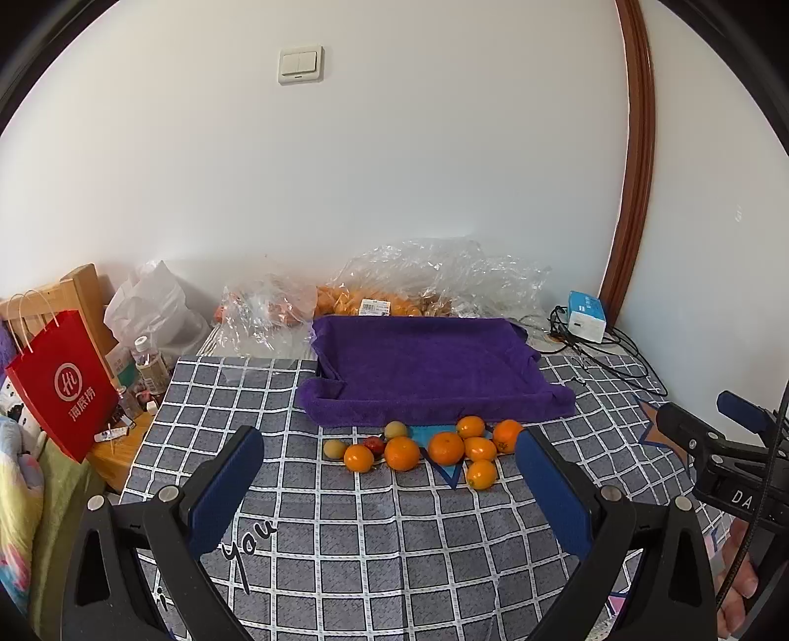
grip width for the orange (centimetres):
4.3
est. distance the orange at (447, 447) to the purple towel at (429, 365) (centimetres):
17.4
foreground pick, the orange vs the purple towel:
orange
